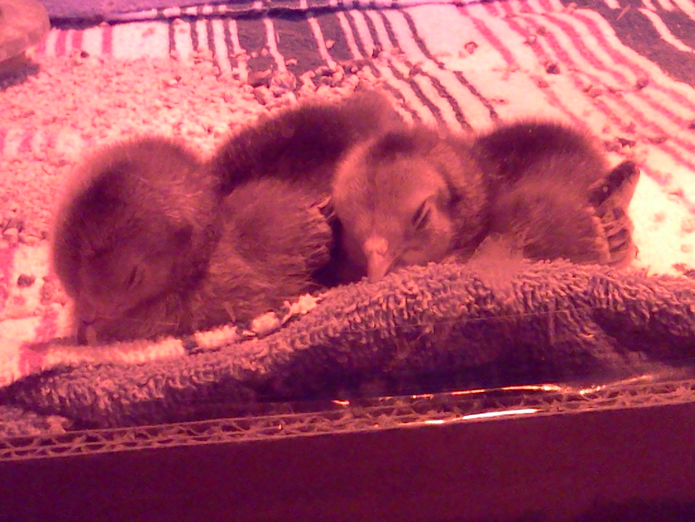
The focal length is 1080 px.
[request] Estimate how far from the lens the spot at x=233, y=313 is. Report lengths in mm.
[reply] 260mm
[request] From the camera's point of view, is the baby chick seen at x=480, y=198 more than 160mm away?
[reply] Yes
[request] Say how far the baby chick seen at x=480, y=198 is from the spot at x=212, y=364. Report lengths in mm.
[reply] 82mm
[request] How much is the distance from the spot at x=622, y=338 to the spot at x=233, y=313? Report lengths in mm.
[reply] 91mm
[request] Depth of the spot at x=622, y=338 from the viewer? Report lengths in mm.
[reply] 241mm
